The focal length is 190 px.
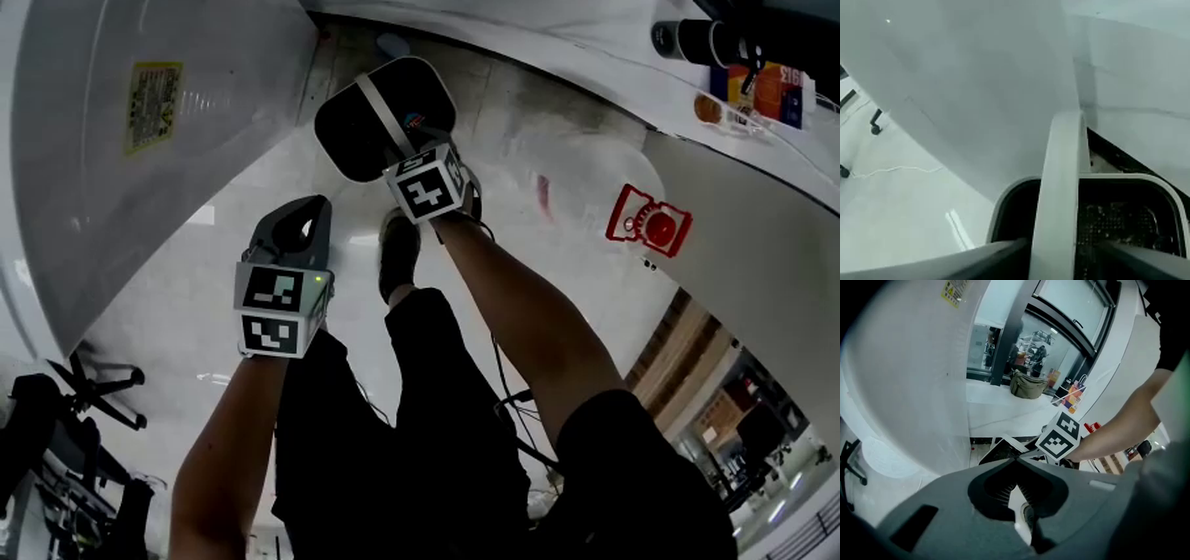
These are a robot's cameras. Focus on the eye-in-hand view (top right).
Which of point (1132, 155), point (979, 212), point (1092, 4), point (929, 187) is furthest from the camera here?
point (929, 187)

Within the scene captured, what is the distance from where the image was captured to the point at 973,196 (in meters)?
0.56

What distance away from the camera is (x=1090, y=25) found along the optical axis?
272mm

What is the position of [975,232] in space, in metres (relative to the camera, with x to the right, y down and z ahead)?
(-0.113, 0.246, 0.482)

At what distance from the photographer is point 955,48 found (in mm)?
216

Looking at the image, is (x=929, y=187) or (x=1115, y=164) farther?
(x=929, y=187)

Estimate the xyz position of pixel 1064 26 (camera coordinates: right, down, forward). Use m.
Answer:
(0.067, -0.175, 0.256)

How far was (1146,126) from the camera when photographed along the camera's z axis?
291mm

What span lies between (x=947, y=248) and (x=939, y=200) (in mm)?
167

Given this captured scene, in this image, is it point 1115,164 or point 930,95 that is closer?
point 930,95

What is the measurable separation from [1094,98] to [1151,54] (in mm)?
183

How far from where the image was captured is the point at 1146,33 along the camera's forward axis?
7.66 inches

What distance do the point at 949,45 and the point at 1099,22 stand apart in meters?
0.22

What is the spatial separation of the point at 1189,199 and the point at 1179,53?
0.29 metres

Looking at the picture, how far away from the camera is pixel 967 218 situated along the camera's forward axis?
0.52 metres

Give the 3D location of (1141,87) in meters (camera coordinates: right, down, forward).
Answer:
(0.201, -0.091, 0.255)

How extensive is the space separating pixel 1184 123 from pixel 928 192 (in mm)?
741

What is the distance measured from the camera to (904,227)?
1.952 ft

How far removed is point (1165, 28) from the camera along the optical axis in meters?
0.17

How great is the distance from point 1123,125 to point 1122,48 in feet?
0.55

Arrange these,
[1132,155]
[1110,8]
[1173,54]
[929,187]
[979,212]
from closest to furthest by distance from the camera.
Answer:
[1173,54], [1110,8], [1132,155], [979,212], [929,187]

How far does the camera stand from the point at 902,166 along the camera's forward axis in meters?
0.82

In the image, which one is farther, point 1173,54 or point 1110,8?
point 1110,8
